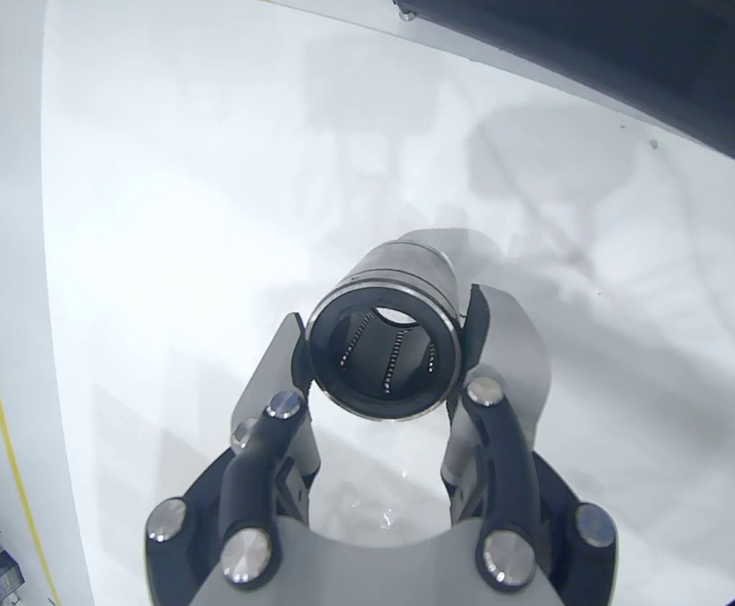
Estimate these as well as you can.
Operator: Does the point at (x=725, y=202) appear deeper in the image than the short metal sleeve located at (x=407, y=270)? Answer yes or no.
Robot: yes
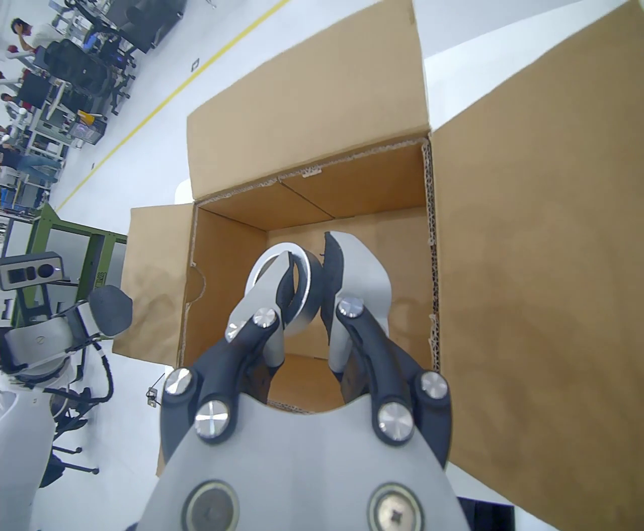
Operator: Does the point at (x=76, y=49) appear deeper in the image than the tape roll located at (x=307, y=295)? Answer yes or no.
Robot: yes
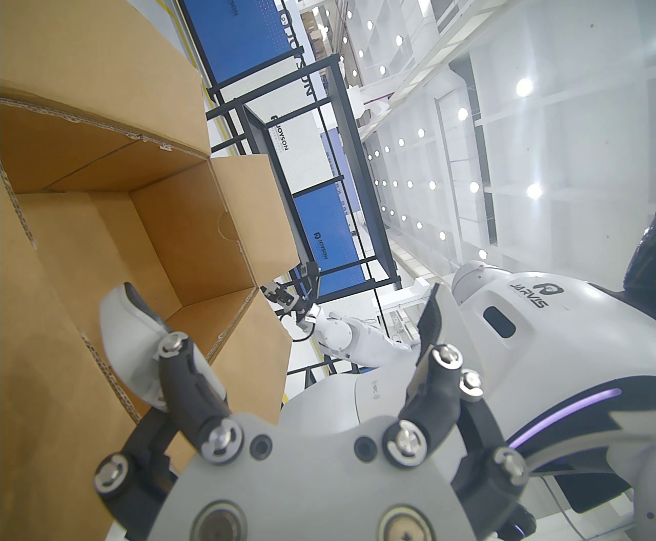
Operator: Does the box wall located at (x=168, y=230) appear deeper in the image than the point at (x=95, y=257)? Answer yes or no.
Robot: yes
